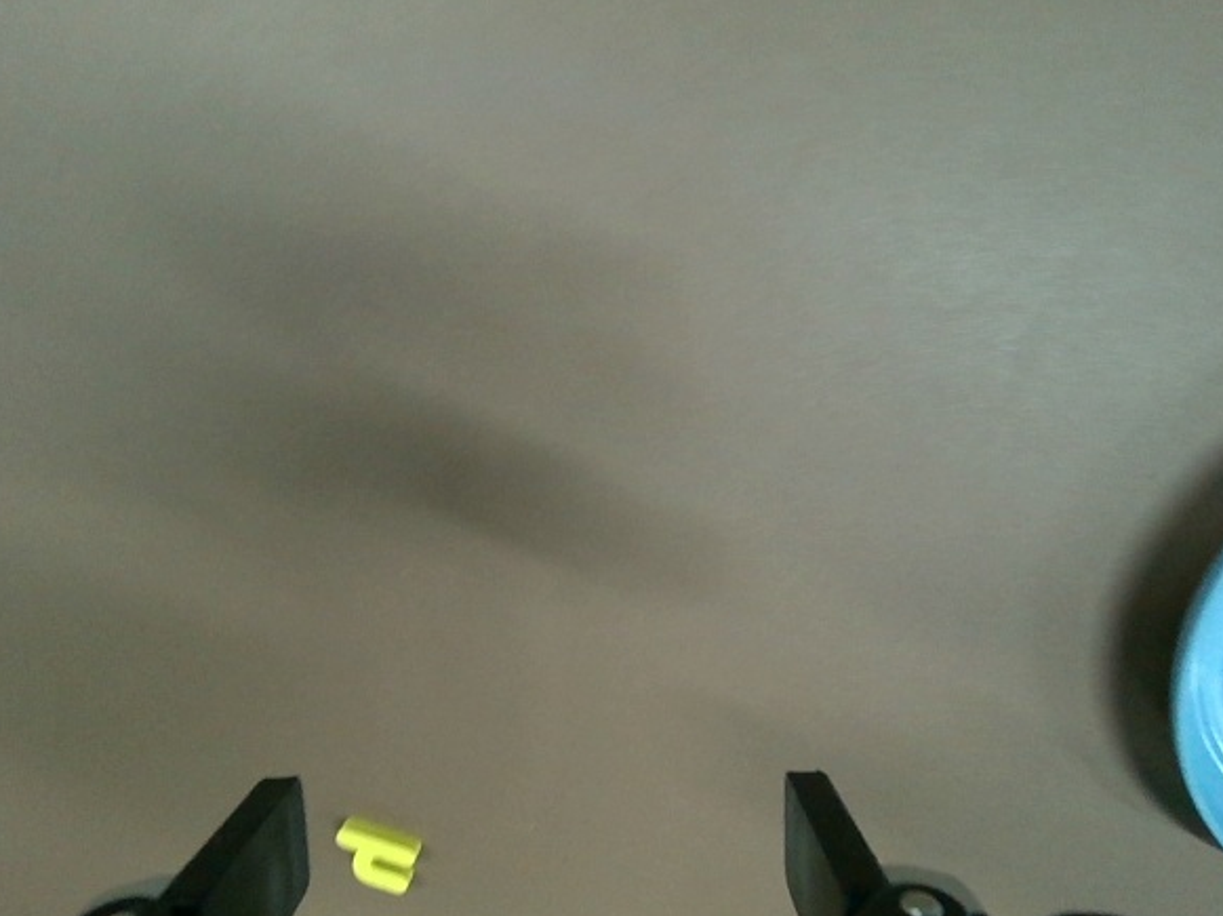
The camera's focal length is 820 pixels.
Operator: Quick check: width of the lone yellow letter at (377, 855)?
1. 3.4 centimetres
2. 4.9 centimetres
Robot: 1.
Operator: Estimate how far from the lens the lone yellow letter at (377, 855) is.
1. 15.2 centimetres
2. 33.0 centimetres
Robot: 2.
